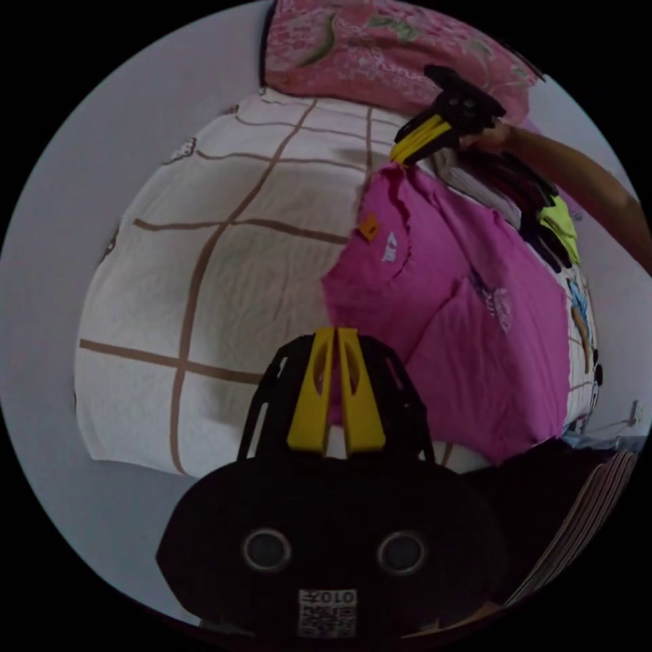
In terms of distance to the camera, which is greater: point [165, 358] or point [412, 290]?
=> point [412, 290]
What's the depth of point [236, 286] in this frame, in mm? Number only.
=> 210
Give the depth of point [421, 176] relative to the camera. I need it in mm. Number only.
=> 276
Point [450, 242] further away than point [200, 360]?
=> Yes
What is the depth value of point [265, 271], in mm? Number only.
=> 219
